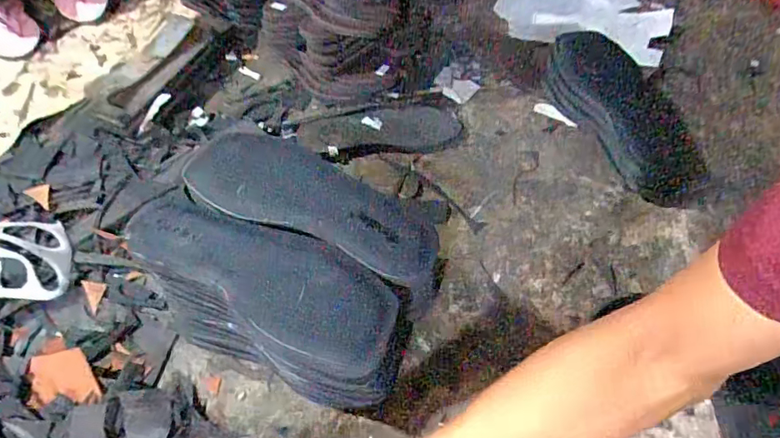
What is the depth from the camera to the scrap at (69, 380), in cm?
54.7
